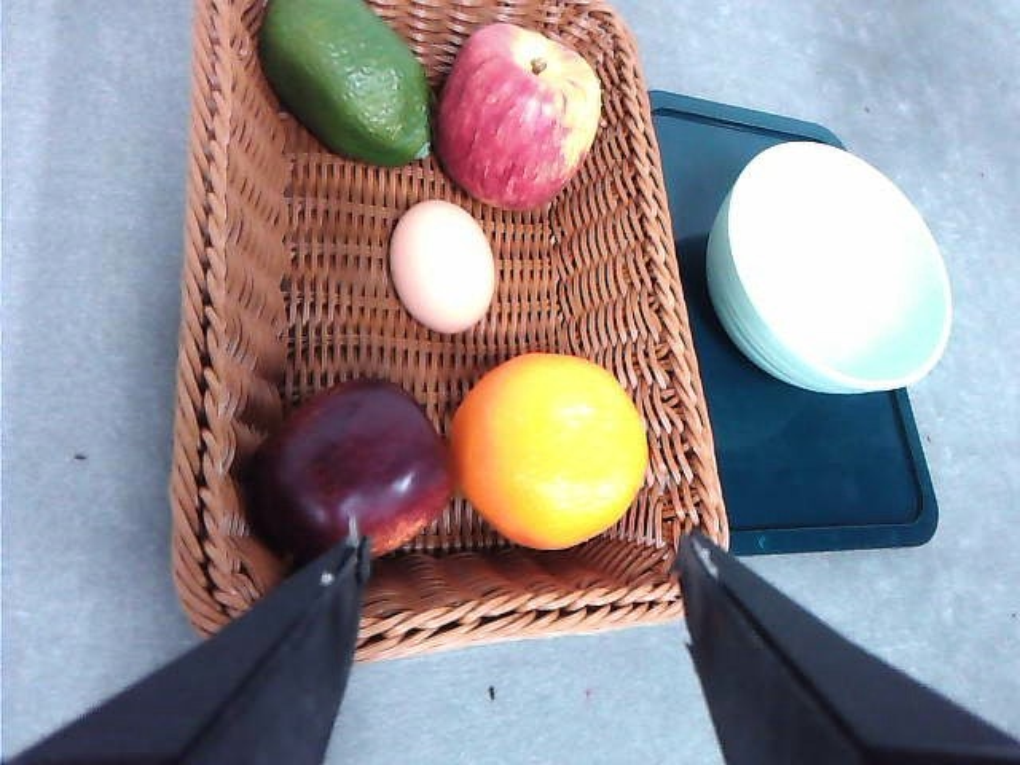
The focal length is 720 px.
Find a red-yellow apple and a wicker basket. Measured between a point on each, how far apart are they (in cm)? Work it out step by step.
Red-yellow apple: pixel (521, 99), depth ≈ 29.8 cm
Wicker basket: pixel (292, 311), depth ≈ 30.5 cm
Offset across the image ≈ 13.0 cm
Depth offset = 30.5 − 29.8 = 0.7 cm
Straight-line distance = √(offset across the image² + depth offset²) = √(13.0² + 0.7²) = 13.0 cm
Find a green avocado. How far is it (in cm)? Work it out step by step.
Location: (338, 67)
Edges: (271, 82), (426, 82)
Size in the image = 426 − 271 = 155 px
Real size ≈ 6.5 cm
Depth = focal length × real size / size in the image = 720 × 6.5 / 155 = 30.2 cm
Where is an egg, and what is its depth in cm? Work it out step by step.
Location: (440, 254)
Edges: (441, 201), (441, 332)
Size in the image = 332 − 201 = 131 px
Real size ≈ 5.6 cm
Depth = focal length × real size / size in the image = 720 × 5.6 / 131 = 30.8 cm
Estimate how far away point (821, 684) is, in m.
0.080
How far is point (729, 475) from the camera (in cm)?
37.4
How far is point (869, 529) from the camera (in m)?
0.392
